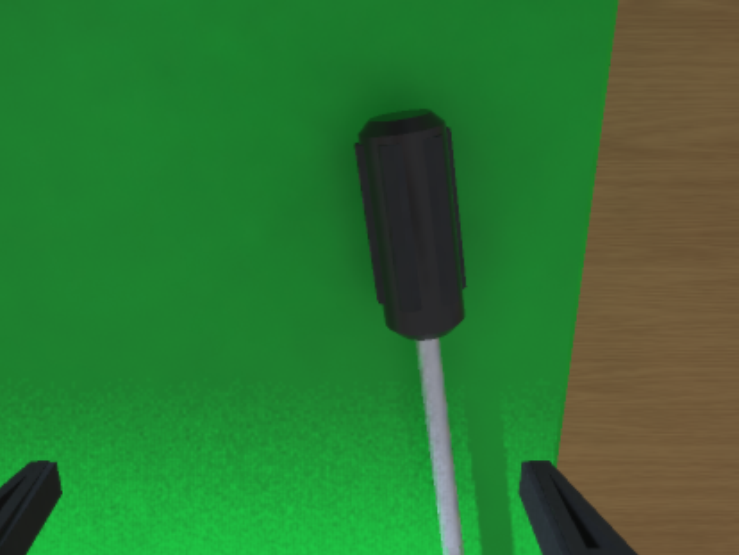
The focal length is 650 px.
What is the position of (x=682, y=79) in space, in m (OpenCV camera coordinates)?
(0.418, -0.267, 0.898)

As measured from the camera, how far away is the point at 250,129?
0.17m

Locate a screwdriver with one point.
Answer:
[418,268]

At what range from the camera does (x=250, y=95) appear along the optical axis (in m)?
0.16

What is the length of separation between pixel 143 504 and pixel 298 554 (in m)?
0.05

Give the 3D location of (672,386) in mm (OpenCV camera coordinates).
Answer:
(473, 171, 1066)

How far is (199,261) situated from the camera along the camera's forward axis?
0.18 metres

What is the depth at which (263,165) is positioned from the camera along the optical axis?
0.17 meters

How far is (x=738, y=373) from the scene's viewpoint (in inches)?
41.85

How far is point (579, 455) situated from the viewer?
43.51 inches

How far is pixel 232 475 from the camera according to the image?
20.5 cm

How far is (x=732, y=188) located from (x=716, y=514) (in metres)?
0.57

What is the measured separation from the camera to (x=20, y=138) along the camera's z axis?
0.540ft
